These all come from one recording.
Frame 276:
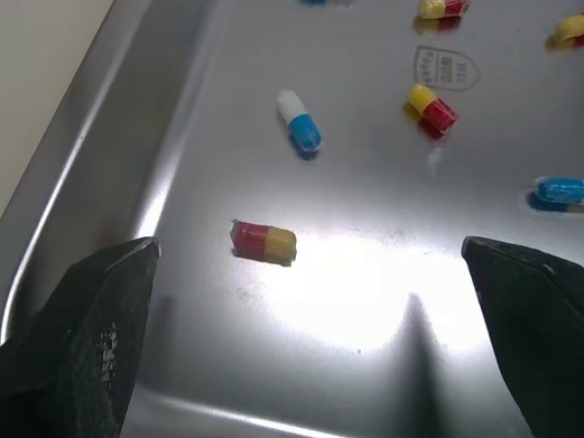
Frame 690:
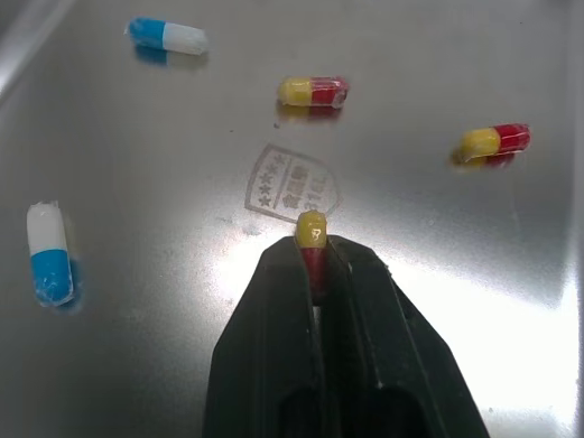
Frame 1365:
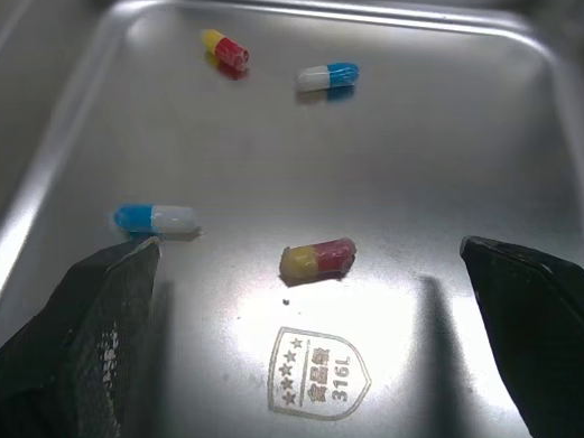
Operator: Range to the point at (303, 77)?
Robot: 147 mm.
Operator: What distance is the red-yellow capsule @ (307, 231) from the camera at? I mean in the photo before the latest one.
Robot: 104 mm.
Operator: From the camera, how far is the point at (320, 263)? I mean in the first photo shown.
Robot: 127 mm.
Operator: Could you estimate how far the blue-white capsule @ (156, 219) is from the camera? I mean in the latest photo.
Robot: 119 mm.
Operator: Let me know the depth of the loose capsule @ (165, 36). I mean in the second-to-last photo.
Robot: 125 mm.
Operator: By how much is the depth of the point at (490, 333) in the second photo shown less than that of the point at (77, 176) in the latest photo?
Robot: 30 mm.
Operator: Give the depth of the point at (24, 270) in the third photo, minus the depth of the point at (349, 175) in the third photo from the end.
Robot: -22 mm.
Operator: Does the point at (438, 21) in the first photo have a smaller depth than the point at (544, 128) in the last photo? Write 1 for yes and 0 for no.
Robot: 0
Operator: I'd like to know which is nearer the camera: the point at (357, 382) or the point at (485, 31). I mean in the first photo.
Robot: The point at (357, 382).
